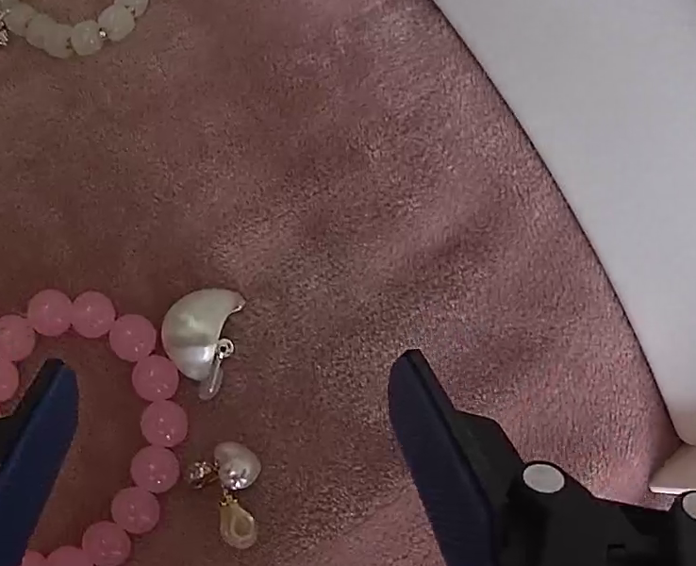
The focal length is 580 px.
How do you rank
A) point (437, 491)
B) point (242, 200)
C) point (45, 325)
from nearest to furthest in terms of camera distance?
point (437, 491) → point (45, 325) → point (242, 200)

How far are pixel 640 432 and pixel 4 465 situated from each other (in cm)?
17.1

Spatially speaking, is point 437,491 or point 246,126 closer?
point 437,491

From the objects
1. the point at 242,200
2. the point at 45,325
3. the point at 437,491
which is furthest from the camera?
the point at 242,200

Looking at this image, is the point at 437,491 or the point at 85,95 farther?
the point at 85,95

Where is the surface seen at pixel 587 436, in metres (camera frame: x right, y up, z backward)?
(0.072, -0.046, -0.157)

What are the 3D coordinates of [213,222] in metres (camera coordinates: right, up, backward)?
(-0.035, 0.016, -0.150)

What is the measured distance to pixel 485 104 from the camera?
0.178 metres

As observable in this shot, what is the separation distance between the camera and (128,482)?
13.1 cm

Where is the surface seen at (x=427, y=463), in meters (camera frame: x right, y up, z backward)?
(0.015, -0.032, -0.099)

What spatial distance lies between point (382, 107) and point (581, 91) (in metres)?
0.060

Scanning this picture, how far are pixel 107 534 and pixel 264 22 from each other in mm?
154

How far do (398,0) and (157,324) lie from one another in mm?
133

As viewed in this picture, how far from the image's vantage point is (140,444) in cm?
13.4

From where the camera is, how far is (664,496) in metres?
0.161

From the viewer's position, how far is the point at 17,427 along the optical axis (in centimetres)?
8.2

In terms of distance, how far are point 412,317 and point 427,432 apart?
0.188 feet

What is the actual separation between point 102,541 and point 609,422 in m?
0.144

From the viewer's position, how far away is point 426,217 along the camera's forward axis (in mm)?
164

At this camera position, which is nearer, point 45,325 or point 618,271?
point 45,325

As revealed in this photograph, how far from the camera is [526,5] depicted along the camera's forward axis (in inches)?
5.70

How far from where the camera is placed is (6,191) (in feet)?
0.449

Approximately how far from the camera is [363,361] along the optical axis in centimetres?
14.9
